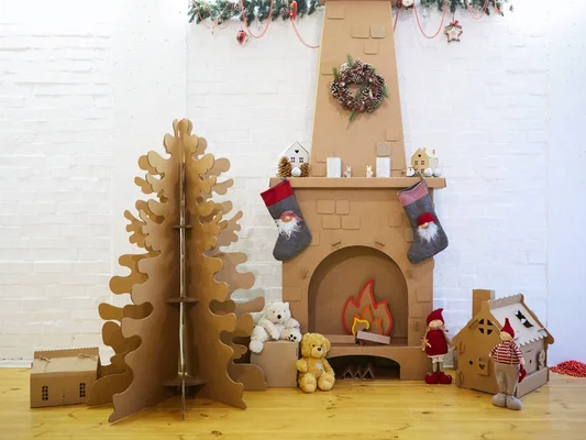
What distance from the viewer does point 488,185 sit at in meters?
3.94

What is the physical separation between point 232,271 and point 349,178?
87 cm

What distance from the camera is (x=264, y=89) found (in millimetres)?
3954

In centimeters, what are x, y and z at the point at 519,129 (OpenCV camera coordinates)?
(146, -58, 392)

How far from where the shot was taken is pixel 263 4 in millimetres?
3893

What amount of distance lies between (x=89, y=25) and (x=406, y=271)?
2551 mm

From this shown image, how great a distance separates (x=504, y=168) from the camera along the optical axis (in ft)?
12.9

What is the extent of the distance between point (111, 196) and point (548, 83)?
291 cm

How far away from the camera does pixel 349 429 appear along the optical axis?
9.15ft

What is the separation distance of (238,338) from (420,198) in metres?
1.33

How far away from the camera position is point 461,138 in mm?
3928

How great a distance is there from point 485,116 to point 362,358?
1736mm

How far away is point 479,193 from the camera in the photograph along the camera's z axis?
3.94 metres

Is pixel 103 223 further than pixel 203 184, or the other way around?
pixel 103 223

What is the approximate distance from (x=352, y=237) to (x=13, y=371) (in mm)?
2280

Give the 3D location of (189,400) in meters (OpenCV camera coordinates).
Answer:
(-0.54, 0.95, 3.23)

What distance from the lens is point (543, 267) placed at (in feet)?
12.9

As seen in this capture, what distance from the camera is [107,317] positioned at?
10.5ft

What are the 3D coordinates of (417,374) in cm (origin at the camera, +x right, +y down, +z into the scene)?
(73, 91, 359)

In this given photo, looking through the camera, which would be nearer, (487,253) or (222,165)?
(222,165)

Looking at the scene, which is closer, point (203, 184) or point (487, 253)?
point (203, 184)
